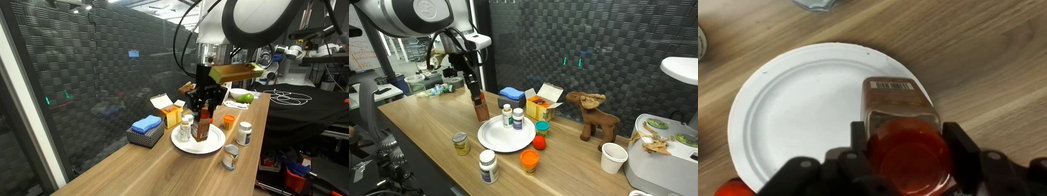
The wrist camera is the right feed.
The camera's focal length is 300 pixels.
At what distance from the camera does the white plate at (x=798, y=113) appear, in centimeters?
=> The depth is 32 cm.
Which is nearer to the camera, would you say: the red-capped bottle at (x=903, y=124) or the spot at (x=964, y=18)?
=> The red-capped bottle at (x=903, y=124), it seems.
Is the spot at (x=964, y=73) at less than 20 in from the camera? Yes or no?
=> Yes
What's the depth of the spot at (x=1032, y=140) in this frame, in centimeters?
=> I'd estimate 36 cm.
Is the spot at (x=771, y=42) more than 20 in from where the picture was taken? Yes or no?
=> No
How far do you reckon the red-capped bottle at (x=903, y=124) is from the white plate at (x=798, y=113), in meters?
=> My estimate is 0.19 m.
